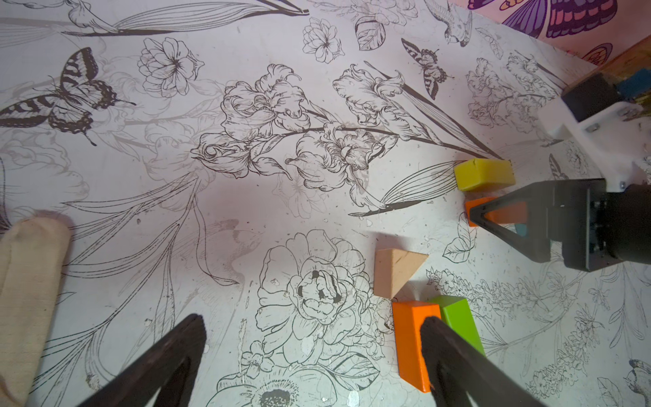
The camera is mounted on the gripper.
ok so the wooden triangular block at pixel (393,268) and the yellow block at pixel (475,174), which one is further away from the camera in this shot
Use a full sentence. Between the wooden triangular block at pixel (393,268) and the yellow block at pixel (475,174), the object deeper in the scene is the yellow block.
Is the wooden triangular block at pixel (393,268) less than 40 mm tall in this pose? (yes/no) Yes
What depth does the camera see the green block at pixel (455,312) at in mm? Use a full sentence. The green block at pixel (455,312) is at a depth of 206 mm.
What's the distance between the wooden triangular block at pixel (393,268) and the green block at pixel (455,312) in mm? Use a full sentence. In the real scene, the wooden triangular block at pixel (393,268) and the green block at pixel (455,312) are separated by 70 mm, point to point.
